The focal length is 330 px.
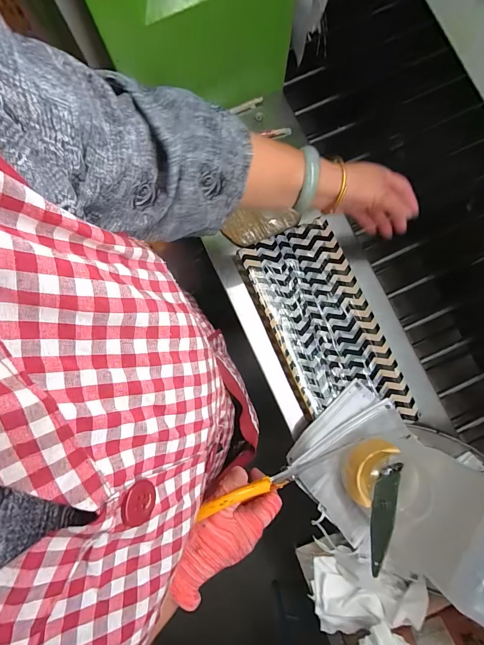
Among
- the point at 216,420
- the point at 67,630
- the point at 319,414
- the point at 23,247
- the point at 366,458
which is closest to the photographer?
the point at 23,247

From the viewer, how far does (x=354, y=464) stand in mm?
426

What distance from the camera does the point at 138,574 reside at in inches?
7.70

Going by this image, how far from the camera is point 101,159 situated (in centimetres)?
23.1

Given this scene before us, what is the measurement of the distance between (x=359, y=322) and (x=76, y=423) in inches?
17.23

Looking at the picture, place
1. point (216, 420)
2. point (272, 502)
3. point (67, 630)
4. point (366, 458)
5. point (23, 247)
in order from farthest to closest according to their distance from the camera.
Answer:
point (366, 458), point (272, 502), point (216, 420), point (67, 630), point (23, 247)

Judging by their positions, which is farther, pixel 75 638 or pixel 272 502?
pixel 272 502

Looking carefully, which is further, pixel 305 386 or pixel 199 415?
pixel 305 386

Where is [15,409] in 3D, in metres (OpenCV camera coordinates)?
(-0.096, 0.037, 0.138)

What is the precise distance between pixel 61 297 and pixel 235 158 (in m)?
0.236

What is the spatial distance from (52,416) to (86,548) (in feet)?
0.255

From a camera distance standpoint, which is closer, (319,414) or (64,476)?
(64,476)

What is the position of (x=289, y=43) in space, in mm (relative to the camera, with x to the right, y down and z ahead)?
(71, -419, 489)

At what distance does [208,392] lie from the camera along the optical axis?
0.237 m

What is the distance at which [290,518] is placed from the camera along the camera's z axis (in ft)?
4.134

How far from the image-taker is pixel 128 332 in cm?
18.5

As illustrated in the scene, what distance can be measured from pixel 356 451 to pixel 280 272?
27.8 centimetres

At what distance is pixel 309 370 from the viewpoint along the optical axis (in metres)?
0.497

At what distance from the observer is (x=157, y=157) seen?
29.9 cm

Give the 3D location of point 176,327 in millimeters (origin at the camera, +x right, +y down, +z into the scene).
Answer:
(-42, 3, 208)

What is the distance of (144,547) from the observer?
0.199m

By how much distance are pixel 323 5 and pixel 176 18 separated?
230mm

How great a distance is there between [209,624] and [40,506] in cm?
137.4
